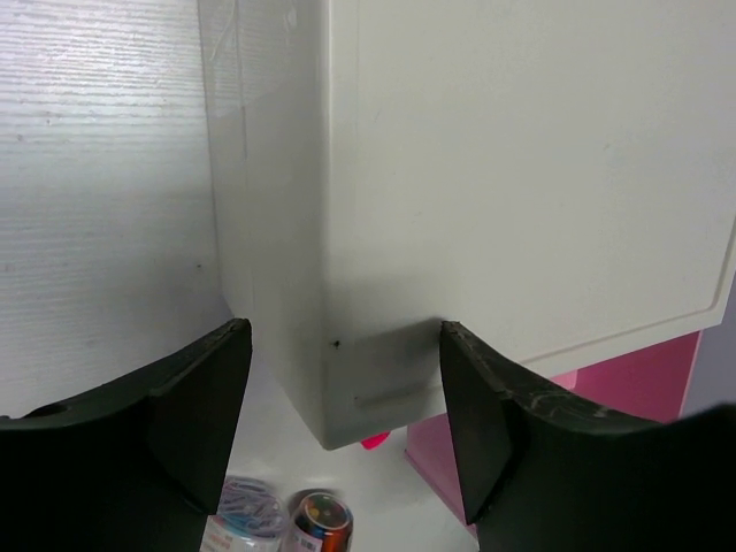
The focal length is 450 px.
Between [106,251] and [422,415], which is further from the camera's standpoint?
[106,251]

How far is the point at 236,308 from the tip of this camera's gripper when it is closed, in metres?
0.104

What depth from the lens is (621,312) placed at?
18.9 cm

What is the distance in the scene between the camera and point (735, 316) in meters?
0.510

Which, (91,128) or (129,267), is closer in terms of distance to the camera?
(91,128)

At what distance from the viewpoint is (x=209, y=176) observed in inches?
9.90

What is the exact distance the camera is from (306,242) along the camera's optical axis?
0.412 feet

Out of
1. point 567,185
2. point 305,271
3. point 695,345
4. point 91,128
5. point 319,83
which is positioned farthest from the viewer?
point 695,345

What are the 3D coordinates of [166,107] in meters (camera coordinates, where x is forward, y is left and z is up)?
(0.233, 0.100, 0.090)

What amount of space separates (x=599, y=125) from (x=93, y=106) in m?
0.224

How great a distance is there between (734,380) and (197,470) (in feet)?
2.087

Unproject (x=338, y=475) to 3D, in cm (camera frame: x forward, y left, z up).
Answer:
(35.5, 1.6, -15.4)

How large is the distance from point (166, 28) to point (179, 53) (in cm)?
1.2

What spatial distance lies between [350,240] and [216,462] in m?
0.067

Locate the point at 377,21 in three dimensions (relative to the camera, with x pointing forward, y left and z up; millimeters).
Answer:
(105, -4, 61)

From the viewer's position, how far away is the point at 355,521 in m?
0.378

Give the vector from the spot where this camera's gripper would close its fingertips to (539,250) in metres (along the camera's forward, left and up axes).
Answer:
(0.004, -0.067, 0.027)

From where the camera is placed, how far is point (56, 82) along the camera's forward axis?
20.9cm

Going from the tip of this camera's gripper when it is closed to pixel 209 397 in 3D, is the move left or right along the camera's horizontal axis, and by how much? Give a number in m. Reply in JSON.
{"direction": "left", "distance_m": 0.031}

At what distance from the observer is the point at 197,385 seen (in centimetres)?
10.1

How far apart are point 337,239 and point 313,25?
51mm

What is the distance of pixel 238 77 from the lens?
17.0 centimetres

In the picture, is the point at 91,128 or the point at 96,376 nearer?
the point at 91,128

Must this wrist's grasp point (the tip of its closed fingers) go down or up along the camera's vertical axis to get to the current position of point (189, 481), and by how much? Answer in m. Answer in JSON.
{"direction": "down", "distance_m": 0.027}

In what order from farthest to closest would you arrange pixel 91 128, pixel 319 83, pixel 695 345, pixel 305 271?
pixel 695 345, pixel 91 128, pixel 305 271, pixel 319 83

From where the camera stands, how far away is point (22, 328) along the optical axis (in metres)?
0.230

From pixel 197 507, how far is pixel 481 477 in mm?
64
